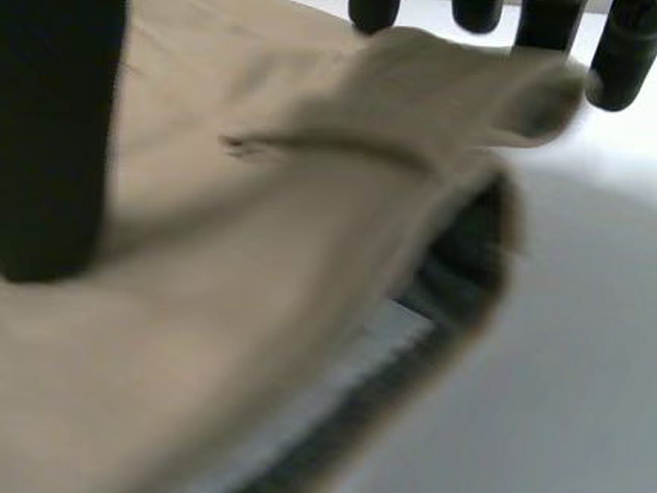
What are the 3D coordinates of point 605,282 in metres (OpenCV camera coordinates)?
(0.115, 0.015, 0.245)

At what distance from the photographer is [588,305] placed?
23.7 centimetres

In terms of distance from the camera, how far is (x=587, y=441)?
0.192 m

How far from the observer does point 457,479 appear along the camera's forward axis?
0.186 metres

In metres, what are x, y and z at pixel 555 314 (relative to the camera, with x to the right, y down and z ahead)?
(0.090, 0.027, 0.234)

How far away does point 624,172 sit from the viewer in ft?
0.997

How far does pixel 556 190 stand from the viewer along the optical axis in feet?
0.976

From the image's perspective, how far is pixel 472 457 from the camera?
0.191 m

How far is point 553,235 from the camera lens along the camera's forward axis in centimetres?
27.1

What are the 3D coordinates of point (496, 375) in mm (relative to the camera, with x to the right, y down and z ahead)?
(60, 46, 214)

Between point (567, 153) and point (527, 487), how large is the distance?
0.201 metres

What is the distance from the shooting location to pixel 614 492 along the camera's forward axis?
0.178 m

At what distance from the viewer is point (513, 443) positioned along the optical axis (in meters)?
0.194
